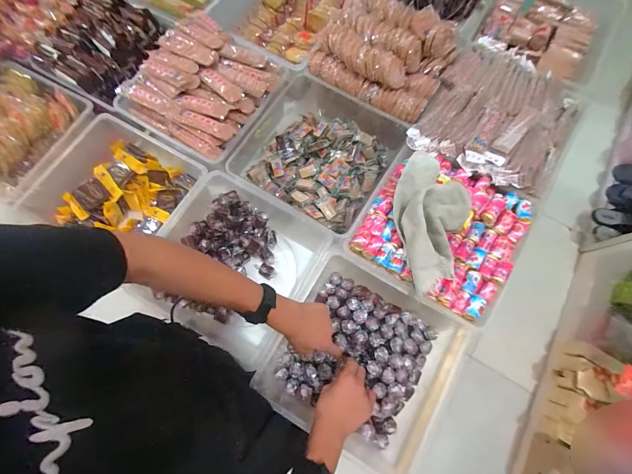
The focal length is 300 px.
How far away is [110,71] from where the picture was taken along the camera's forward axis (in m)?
0.733

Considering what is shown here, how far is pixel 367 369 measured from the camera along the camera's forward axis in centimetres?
58.2

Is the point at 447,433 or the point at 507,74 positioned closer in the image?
the point at 507,74

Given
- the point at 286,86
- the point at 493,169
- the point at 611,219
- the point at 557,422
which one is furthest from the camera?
the point at 611,219

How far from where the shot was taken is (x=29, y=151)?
709 millimetres

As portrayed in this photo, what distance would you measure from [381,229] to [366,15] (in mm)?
452

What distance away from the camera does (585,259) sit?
1186 millimetres

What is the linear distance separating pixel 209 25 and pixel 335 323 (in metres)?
0.742

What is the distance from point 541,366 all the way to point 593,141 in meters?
0.996

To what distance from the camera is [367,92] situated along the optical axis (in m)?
0.649

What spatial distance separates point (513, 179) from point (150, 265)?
0.620 m

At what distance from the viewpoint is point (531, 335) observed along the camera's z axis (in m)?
1.178

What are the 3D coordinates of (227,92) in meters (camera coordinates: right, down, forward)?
(-0.190, -0.309, 0.647)

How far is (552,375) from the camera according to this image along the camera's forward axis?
3.421 feet

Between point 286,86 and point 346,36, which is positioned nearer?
point 346,36

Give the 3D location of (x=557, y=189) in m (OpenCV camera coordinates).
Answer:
(1.018, -0.201, 1.270)

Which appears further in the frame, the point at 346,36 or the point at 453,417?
the point at 453,417

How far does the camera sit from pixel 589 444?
82.8 centimetres

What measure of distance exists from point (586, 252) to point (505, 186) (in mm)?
937

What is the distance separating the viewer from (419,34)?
0.605m

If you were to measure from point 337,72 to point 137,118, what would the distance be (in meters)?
0.459

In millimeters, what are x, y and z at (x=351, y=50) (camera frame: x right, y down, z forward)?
(72, -381, 616)

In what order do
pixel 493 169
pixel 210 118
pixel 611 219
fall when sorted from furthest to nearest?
pixel 611 219, pixel 210 118, pixel 493 169
